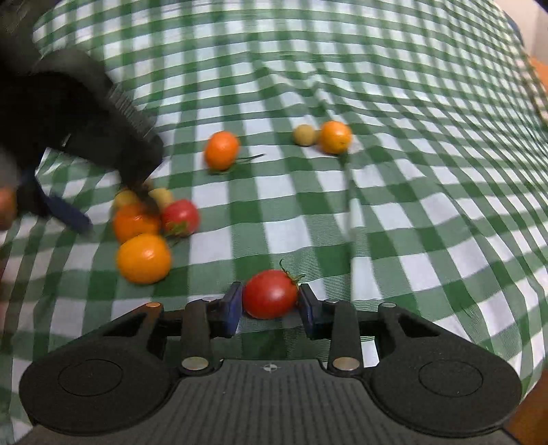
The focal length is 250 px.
If you measured from the camera, would the point at 393,155 or the point at 102,334 be closer?
(1) the point at 393,155 (2) the point at 102,334
Answer: 2
Do you think the point at 223,113 or the point at 479,193 is closer to the camera?
(1) the point at 479,193 (2) the point at 223,113
Answer: 1
If I'm looking through this camera, how far away is the point at 145,316?
(1) 1.5 in (2) 0.7 in (3) 6.5 in (4) 3.1 in
Answer: 4
Where along the depth axis is the point at 252,231, counting from the camera?
(1) 25.9 in (2) 3.4 in (3) 6.7 in (4) 13.2 in
Answer: 3
What depth would a depth sensor at the camera report for the point at 246,216?
(1) 7.0 in (2) 3.5 in
Answer: 1
